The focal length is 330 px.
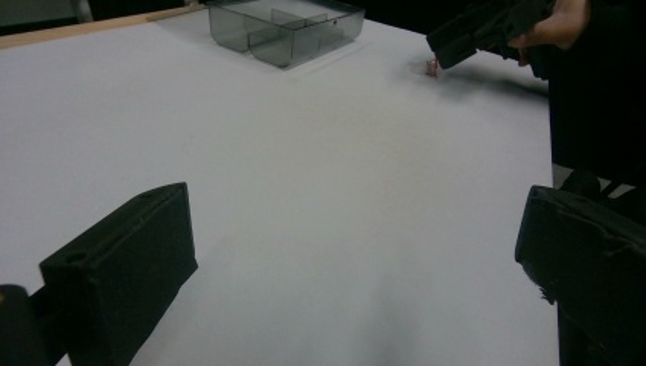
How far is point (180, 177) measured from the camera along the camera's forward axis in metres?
0.22

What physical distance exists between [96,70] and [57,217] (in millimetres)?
199

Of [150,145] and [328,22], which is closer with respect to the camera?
[150,145]

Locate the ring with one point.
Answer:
(430, 69)

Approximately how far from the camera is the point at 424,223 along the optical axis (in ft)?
0.71

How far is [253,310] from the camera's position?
155 millimetres

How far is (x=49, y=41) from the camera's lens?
1.149ft

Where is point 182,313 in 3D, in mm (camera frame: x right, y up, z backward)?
(-64, -59, -149)

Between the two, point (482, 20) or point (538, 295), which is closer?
point (538, 295)

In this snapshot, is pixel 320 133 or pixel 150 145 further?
pixel 320 133

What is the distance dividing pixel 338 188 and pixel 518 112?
270 mm

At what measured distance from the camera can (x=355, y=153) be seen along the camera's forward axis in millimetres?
267

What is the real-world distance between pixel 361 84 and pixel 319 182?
0.19 m

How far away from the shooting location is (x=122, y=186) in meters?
0.20

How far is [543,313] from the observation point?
6.86 inches

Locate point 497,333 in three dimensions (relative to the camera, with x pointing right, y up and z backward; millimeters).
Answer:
(86, -74, -162)

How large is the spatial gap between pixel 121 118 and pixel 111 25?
0.767 ft

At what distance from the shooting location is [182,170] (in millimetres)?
223
